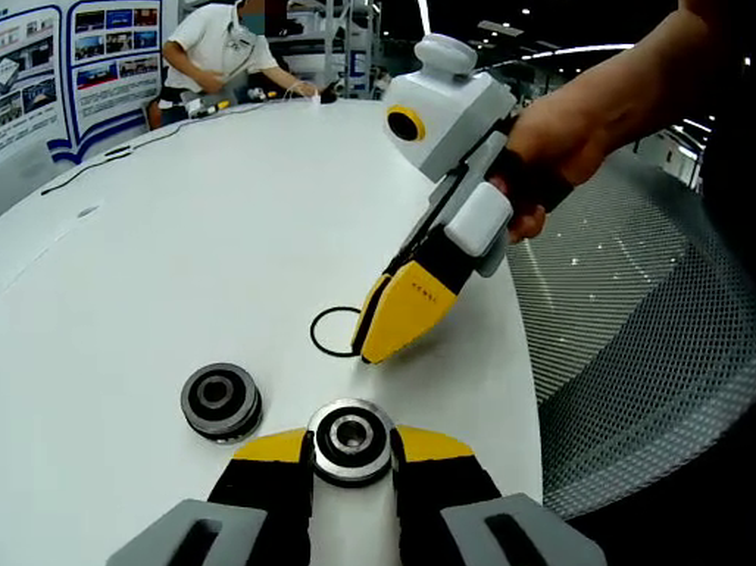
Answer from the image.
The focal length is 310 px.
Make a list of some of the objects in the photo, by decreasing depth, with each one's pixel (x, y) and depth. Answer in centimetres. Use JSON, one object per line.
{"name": "white storage bin", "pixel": [359, 37], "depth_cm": 253.0}
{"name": "white storage bin", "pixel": [305, 66], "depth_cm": 207.6}
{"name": "white storage bin", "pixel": [312, 22], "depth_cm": 176.6}

